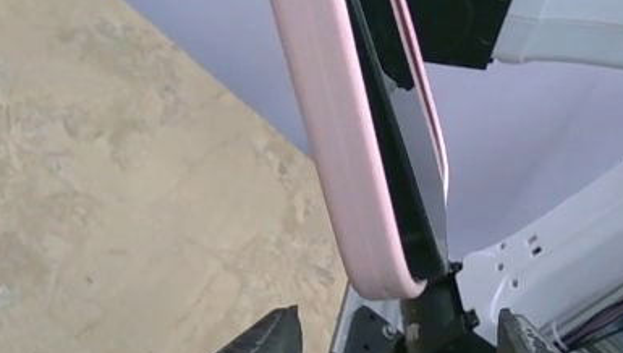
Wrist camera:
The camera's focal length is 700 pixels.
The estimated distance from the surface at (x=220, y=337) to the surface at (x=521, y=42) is 33.3 centimeters.
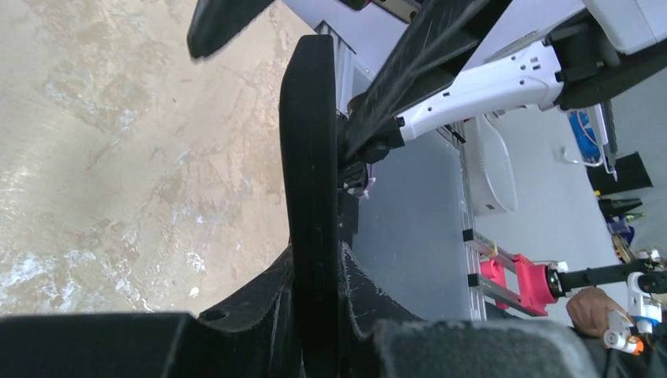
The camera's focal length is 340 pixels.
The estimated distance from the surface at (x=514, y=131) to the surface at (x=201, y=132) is 278.9 centimeters.
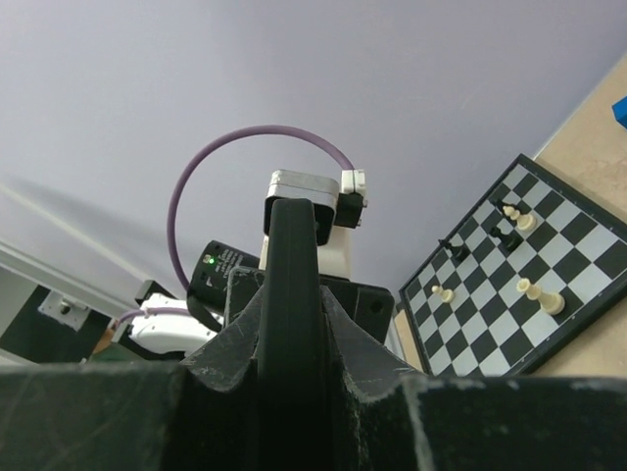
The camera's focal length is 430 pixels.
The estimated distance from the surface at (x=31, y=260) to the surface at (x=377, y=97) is 71.7 centimeters.
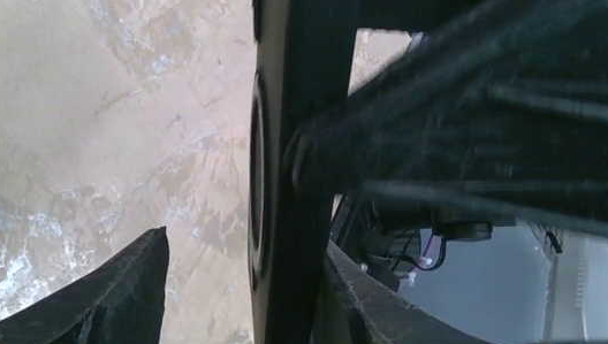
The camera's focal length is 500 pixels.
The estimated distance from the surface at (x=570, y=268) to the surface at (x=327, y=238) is 111.4 centimeters.
